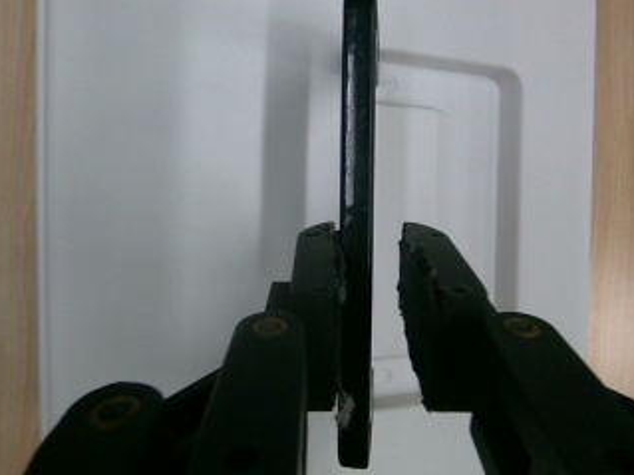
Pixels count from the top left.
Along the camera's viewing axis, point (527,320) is 0.070 m out.
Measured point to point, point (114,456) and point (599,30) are 0.407 m apart.
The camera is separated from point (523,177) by 0.145 m.
